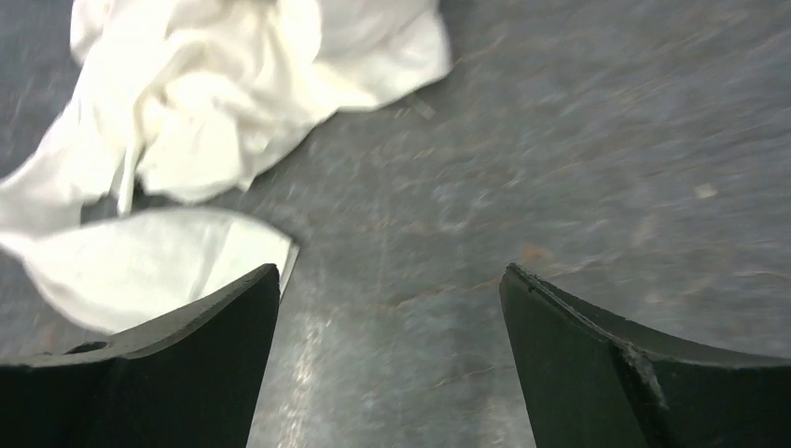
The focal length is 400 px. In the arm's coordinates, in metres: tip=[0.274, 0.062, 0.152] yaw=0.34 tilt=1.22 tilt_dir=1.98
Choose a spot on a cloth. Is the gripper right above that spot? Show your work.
Cloth: at (215, 77)
Going straight down, the gripper lands at: (425, 313)
Error right in the image ≈ -0.148 m
Error up in the image ≈ 0.170 m
Image right, in the arm's axes = (cos(yaw), sin(yaw)) = (cos(0.34), sin(0.34)) = (0.943, 0.333)
Image up, in the arm's axes = (-sin(yaw), cos(yaw)) = (-0.333, 0.943)
Move = error right · image right + error up · image up = -0.148 · (0.943, 0.333) + 0.170 · (-0.333, 0.943) = (-0.196, 0.111) m
Goal = tip + move = (0.274, 0.062) + (-0.196, 0.111) = (0.078, 0.173) m
Distance to move = √((-0.196)² + 0.111²) = 0.225 m
Lined up (within 0.02 m)? 0.225 ≥ 0.02, so no
